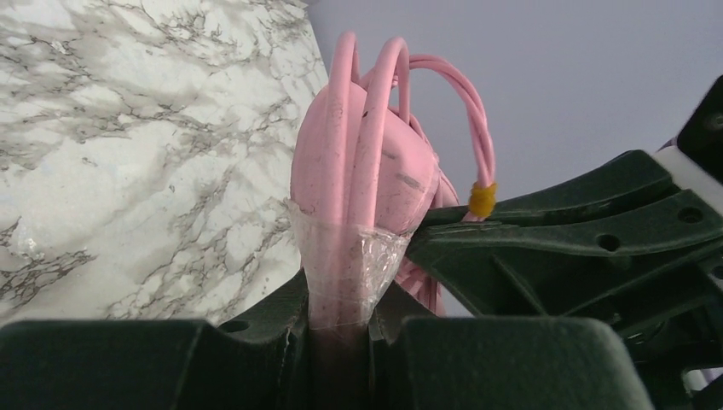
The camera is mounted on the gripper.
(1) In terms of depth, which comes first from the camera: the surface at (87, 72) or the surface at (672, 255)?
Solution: The surface at (672, 255) is the nearer one.
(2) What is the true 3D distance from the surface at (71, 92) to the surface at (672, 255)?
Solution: My estimate is 43.6 centimeters.
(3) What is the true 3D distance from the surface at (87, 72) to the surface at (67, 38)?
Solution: ~3.1 centimeters
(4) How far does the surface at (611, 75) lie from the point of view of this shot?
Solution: I'd say 61.1 centimeters.
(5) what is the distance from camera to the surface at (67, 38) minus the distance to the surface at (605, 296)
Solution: It's 17.3 centimeters farther away.
